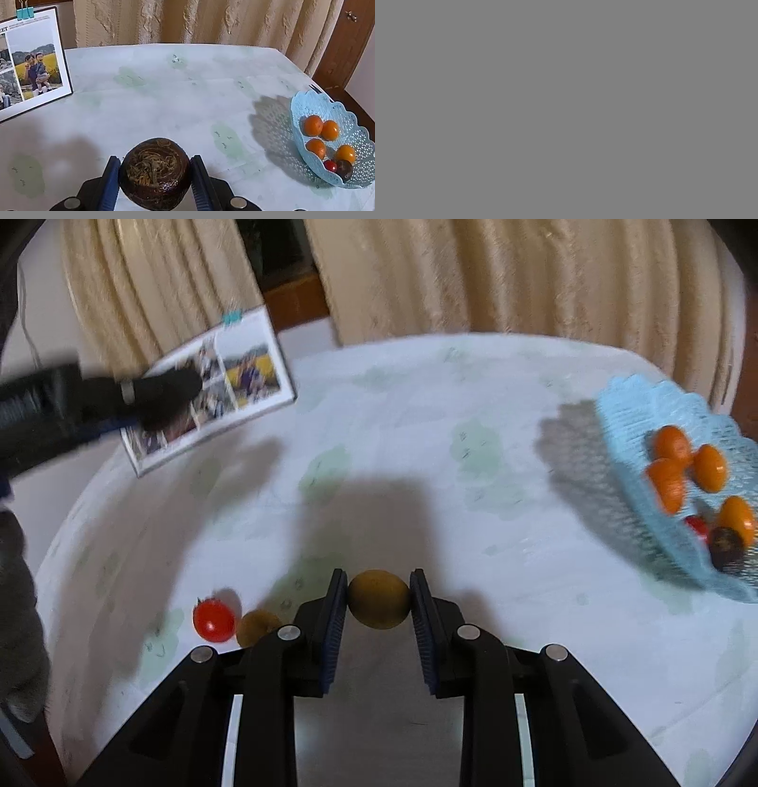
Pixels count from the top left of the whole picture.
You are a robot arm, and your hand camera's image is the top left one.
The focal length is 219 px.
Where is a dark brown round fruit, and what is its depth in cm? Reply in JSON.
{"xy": [156, 184], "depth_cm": 10.2}
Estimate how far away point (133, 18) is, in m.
0.579
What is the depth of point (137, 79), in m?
0.384
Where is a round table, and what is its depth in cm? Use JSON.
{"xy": [157, 84], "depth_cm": 37.8}
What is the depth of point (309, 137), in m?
0.312
